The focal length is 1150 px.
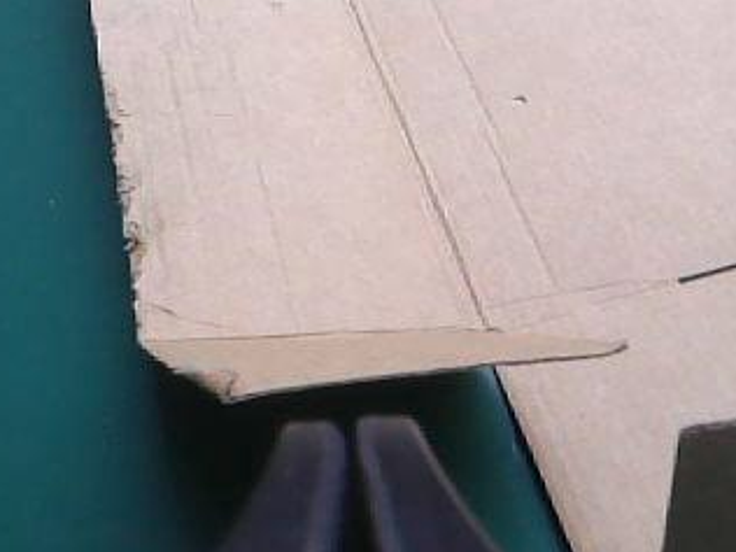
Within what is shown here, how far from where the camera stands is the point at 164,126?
0.375 meters

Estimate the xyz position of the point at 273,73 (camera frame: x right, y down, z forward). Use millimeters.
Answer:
(-33, -71, 397)

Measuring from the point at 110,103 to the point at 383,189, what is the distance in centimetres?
9.8

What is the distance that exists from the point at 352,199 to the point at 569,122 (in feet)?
0.249

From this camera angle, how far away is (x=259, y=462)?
12.03 inches

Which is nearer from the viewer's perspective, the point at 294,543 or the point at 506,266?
the point at 294,543

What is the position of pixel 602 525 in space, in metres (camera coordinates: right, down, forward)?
(0.056, 0.059, 0.282)

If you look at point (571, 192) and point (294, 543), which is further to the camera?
point (571, 192)

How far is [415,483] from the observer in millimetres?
101

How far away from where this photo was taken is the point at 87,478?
310 mm

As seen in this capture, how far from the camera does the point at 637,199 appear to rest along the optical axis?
0.347m

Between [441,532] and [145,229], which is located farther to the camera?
[145,229]

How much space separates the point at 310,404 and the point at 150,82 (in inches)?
5.44

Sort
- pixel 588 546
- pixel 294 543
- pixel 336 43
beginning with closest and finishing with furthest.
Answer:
1. pixel 294 543
2. pixel 588 546
3. pixel 336 43

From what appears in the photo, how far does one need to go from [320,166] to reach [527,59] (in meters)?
0.085

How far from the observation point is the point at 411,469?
0.104 metres

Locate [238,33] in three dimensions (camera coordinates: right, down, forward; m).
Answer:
(-0.047, -0.088, 0.412)

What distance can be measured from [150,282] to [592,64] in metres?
0.167

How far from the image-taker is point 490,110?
0.381 meters

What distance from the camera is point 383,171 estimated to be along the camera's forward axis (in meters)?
0.366

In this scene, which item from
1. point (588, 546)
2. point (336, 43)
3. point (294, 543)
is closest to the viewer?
point (294, 543)

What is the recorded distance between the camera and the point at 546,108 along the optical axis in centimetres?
37.8

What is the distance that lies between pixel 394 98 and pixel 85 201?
0.110 meters
